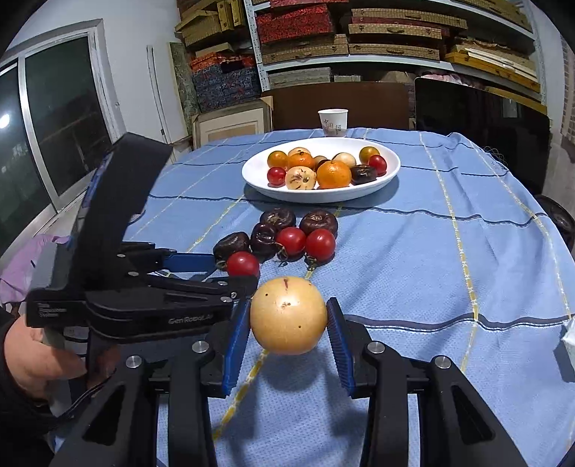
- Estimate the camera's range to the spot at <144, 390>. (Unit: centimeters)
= 5.1
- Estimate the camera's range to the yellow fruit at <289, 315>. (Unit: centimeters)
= 10.1
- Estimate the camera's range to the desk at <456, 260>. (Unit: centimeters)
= 18.6
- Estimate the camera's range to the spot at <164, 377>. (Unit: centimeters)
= 6.0
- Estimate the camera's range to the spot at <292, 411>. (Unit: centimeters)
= 11.3
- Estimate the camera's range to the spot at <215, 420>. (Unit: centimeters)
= 11.0
